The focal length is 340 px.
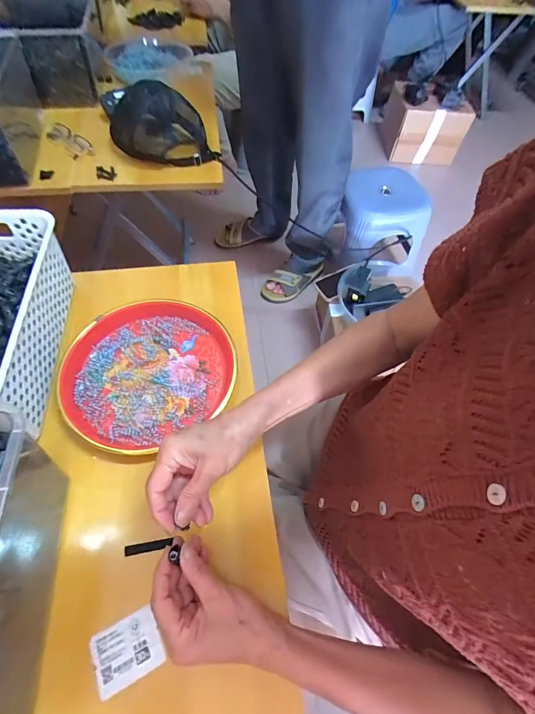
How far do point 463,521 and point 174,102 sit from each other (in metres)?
0.835

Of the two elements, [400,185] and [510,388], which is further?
[400,185]

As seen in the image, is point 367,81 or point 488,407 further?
point 367,81

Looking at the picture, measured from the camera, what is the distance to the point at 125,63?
0.879m

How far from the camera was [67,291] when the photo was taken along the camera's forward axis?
50.3 cm

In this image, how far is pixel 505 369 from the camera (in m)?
0.204

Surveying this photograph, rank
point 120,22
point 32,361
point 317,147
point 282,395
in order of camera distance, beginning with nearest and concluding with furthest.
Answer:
point 282,395
point 32,361
point 317,147
point 120,22

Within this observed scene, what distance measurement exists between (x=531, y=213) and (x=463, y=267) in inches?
1.81

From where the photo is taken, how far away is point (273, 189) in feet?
3.796

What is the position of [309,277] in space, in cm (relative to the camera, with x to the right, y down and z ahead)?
(14.8, -27.9, 119.9)

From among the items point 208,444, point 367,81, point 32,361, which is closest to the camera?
point 208,444

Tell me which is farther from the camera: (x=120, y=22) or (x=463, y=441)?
(x=120, y=22)

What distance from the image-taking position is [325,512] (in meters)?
0.407

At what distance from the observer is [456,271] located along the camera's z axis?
0.235 m

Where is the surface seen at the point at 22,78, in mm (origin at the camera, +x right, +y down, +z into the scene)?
(-536, -610, 746)

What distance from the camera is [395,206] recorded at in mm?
1044

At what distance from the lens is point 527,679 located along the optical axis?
0.606 feet

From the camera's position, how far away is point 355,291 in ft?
2.956

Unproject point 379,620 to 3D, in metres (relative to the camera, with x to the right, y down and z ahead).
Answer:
(0.116, 0.273, 0.354)

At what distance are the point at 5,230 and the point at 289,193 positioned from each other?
2.969ft

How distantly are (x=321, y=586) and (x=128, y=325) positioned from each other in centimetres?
42.3

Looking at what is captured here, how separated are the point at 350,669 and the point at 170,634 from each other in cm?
14.9

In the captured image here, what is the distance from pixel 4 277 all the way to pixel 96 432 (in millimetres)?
259
